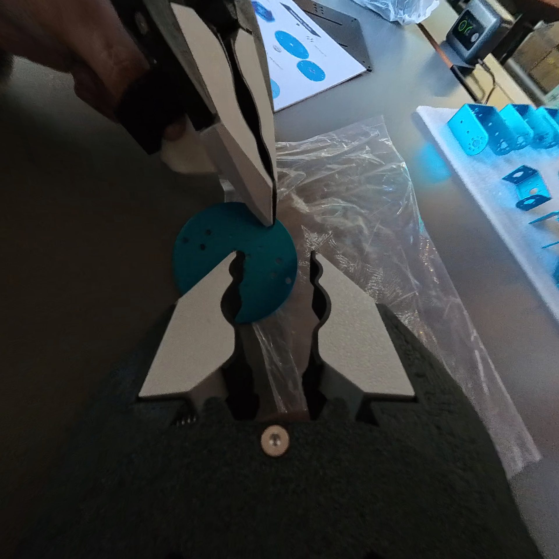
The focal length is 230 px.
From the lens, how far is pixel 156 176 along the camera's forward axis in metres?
0.17

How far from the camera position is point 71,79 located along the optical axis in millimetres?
184

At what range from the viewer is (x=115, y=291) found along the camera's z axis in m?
0.14

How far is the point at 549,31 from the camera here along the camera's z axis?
103.44 inches

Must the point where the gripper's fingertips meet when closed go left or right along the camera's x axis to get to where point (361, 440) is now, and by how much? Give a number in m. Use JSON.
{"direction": "right", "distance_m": 0.018}

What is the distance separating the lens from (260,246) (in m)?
0.16

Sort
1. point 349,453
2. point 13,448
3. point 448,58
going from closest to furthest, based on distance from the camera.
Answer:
1. point 349,453
2. point 13,448
3. point 448,58

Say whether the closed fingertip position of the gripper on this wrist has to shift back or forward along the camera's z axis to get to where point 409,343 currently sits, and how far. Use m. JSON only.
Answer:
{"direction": "back", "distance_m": 0.076}

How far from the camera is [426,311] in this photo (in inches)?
7.57

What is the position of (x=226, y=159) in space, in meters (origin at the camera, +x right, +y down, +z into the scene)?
(-0.028, -0.062, 0.122)

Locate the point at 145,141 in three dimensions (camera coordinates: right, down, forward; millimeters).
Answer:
(-75, -78, 132)

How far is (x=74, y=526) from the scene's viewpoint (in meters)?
0.04

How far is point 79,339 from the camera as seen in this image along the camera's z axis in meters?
0.13

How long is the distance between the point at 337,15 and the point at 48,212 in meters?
0.47

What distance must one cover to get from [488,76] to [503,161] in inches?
9.99

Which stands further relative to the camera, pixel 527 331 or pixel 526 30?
pixel 526 30

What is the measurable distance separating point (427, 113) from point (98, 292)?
0.41 metres

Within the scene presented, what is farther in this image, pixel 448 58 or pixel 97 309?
pixel 448 58

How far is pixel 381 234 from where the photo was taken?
8.30 inches

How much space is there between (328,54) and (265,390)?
0.40m

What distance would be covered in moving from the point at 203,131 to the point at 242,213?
0.06 metres

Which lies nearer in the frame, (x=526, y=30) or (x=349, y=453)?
(x=349, y=453)

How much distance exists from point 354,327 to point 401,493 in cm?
4.5

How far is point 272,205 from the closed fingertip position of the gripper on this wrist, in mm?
34

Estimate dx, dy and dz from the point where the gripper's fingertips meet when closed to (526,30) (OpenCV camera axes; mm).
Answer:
(1421, -1416, 1196)

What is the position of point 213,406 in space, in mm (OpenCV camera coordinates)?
(-17, 32, 59)

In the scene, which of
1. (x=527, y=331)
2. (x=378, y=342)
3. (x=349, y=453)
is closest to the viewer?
(x=349, y=453)
